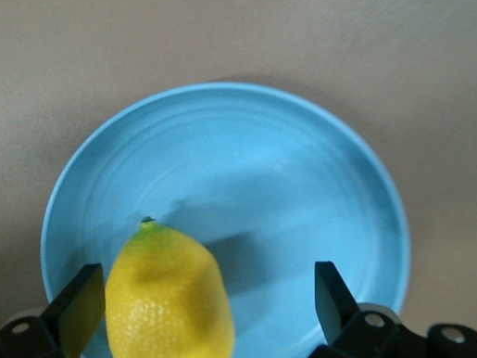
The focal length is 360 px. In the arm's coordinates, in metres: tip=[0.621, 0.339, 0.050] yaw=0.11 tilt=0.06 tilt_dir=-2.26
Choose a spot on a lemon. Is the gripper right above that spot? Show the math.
Lemon: at (169, 311)
Going straight down, the gripper lands at: (214, 247)
Offset right in the picture ≈ -0.017 m
Offset up in the picture ≈ -0.013 m
Picture right, in the arm's axes = (cos(yaw), sin(yaw)) = (cos(0.11), sin(0.11)) = (0.994, 0.110)
Picture up, in the arm's axes = (-sin(yaw), cos(yaw)) = (-0.110, 0.994)
Move = offset right × picture right + offset up × picture up = -0.017 × (0.994, 0.110) + (-0.013) × (-0.110, 0.994) = (-0.015, -0.015) m
Target = tip + move = (0.621, 0.339) + (-0.015, -0.015) = (0.606, 0.324) m
Length of the move = √((-0.015)² + (-0.015)²) = 0.021 m
Lined up (within 0.02 m)? 0.021 ≥ 0.02, so no
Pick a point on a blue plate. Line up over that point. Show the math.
Blue plate: at (248, 168)
Going straight down, the gripper lands at: (214, 247)
Offset right in the picture ≈ 0.018 m
Offset up in the picture ≈ 0.037 m
Picture right, in the arm's axes = (cos(yaw), sin(yaw)) = (cos(0.11), sin(0.11)) = (0.994, 0.110)
Picture up, in the arm's axes = (-sin(yaw), cos(yaw)) = (-0.110, 0.994)
Move = offset right × picture right + offset up × picture up = 0.018 × (0.994, 0.110) + 0.037 × (-0.110, 0.994) = (0.014, 0.039) m
Target = tip + move = (0.621, 0.339) + (0.014, 0.039) = (0.635, 0.378) m
Length of the move = √(0.014² + 0.039²) = 0.041 m
Lined up already (within 0.02 m)? 0.041 ≥ 0.02, so no
